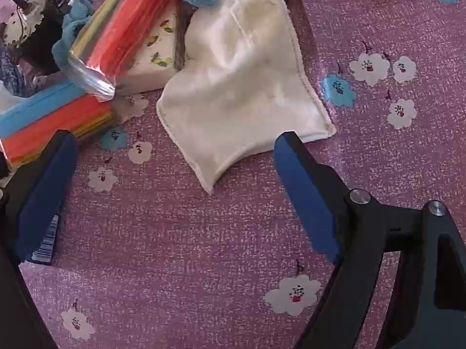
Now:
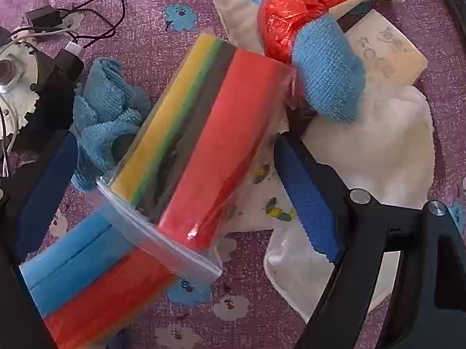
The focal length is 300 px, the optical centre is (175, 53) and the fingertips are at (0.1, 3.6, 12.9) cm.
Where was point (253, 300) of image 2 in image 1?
[155, 145]
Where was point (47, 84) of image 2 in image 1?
[49, 9]
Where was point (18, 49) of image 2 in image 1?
out of view
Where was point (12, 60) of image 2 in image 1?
[33, 3]
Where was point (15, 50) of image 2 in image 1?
out of view
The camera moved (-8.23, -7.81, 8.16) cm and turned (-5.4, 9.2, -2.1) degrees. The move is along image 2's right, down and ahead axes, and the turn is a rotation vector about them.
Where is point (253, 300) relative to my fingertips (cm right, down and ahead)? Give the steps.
Match in image 1: (155, 145)
Lens distortion: too large to triangulate
Depth ≈ 10.3 cm
Right of the camera ≈ 3.7 cm
Down from the camera ≈ 11.9 cm
Offset = (right, down, depth) - fingertips = (3.7, 11.9, 10.3) - (0.1, 3.6, 12.9) = (3.6, 8.3, -2.6) cm
Between the fingers? no
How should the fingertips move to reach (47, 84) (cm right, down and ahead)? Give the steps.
Match in image 1: (49, 9)
Lens distortion: too large to triangulate
Depth ≈ 13.5 cm
Right of the camera ≈ -6.2 cm
Down from the camera ≈ 1.5 cm
Offset = (right, down, depth) - fingertips = (-6.2, 1.5, 13.5) - (0.1, 3.6, 12.9) = (-6.3, -2.1, 0.6) cm
Between the fingers? no
